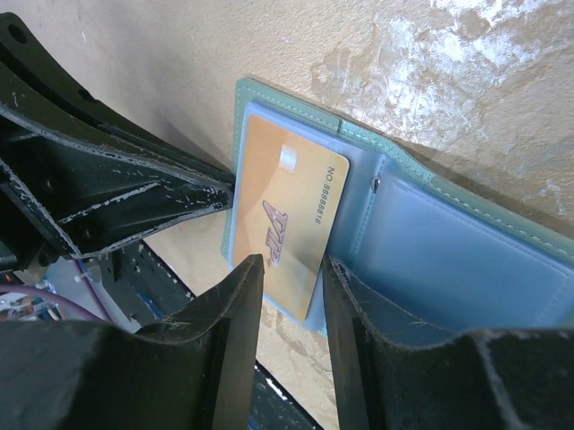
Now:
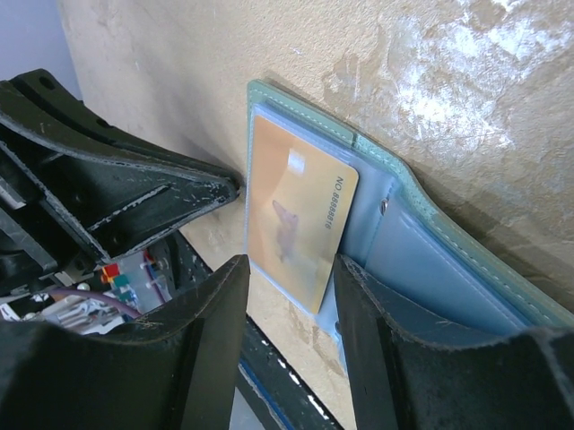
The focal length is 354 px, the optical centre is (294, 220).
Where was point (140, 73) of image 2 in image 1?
[87, 45]
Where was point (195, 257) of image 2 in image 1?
[142, 246]
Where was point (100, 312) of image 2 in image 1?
[9, 311]
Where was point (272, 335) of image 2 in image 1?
hidden
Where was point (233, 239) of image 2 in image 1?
[192, 226]
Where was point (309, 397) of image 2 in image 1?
[268, 380]
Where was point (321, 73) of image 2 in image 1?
[310, 63]
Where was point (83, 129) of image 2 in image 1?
moved
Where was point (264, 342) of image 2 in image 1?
hidden
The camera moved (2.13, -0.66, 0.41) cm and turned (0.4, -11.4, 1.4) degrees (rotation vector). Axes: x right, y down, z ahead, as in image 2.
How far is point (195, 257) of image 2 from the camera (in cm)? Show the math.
In image 1: (142, 246)
Lens distortion: small
With the camera's turn undone = (142, 246) rotated by (-0.4, 11.4, -1.4) degrees = (220, 249)
Disparity in x = 220 - 195 = 25 px
Pixels from centre = 220 - 294 = -74 px
Depth = (focal length · move right - pixels from centre · move ahead) / disparity = (354 · 2.13 - (-74) · 0.41) / 25 = (754.02 - (-30.34)) / 25 = 784.36 / 25 = 31.4 cm
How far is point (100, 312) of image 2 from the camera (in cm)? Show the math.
In image 1: (9, 311)
Lens distortion: small
With the camera's turn undone = (9, 311) rotated by (-0.4, 11.4, -1.4) degrees = (112, 308)
Disparity in x = 112 - 100 = 12 px
Pixels from centre = 112 - 294 = -182 px
Depth = (focal length · move right - pixels from centre · move ahead) / disparity = (354 · 2.13 - (-182) · 0.41) / 12 = (754.02 - (-74.62)) / 12 = 828.64 / 12 = 69.1 cm
